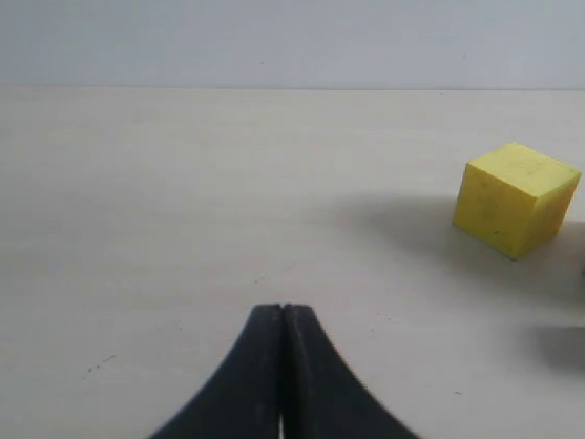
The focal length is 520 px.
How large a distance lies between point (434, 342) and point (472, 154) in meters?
0.26

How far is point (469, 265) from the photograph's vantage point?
0.40 meters

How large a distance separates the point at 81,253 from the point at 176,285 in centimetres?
8.6

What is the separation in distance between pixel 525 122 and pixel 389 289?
33.6 centimetres

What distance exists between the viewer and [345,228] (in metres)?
0.43

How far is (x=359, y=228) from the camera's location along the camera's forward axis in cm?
43.2

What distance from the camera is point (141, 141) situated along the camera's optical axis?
0.54 m

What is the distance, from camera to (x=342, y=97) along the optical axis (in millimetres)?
644

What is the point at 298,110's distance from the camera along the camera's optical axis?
24.07 inches

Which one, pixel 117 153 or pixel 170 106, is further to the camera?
pixel 170 106

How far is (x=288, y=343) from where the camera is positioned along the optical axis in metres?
0.10

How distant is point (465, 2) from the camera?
602 millimetres

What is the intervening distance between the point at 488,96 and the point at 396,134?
0.17 m

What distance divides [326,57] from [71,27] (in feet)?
1.01

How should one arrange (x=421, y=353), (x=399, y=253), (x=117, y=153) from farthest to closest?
(x=117, y=153), (x=399, y=253), (x=421, y=353)

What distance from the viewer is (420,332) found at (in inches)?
13.56

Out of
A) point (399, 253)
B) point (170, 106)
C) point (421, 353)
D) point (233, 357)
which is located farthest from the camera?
point (170, 106)

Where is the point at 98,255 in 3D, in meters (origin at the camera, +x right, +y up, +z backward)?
(-0.150, -0.028, -0.398)

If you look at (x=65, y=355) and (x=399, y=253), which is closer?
(x=65, y=355)

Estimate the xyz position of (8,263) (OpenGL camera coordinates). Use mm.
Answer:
(-214, -33, -390)

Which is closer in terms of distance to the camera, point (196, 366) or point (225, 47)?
point (196, 366)

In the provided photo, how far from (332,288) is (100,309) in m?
0.16

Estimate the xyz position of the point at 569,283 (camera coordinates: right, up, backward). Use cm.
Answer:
(20.2, -4.6, -38.6)
